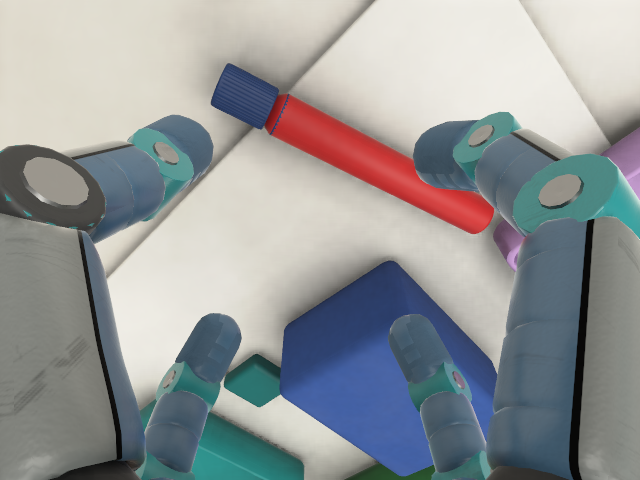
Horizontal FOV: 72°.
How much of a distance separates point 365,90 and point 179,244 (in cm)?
11.9

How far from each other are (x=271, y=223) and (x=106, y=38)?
0.104 metres

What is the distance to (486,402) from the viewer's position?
8.75 inches

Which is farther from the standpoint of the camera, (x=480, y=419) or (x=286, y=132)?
(x=480, y=419)

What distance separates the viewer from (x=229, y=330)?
13.7 cm

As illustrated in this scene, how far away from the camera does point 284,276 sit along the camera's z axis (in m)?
0.238

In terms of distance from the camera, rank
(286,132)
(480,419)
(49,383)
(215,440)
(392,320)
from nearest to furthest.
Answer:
(49,383), (286,132), (392,320), (480,419), (215,440)

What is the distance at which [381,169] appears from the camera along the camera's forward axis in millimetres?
184

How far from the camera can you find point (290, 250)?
0.749 ft

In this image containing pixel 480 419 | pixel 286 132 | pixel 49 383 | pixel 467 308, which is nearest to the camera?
pixel 49 383

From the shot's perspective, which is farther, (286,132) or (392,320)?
(392,320)

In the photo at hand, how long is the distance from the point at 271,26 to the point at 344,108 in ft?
0.141

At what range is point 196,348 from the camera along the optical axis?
132 millimetres

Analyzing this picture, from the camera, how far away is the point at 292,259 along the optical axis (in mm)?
232

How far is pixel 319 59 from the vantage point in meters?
0.176

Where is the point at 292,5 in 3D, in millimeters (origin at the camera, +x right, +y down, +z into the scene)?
(-11, -90, 170)

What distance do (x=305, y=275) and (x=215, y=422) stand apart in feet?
0.447

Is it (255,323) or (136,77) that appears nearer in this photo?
(136,77)

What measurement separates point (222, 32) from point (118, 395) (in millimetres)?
162

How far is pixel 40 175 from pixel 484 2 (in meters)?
0.165

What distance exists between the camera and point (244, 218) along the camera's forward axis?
217mm

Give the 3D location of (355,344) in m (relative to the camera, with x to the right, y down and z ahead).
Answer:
(0.016, 0.048, 0.202)

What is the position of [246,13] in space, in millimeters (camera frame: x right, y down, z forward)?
(-29, -88, 171)
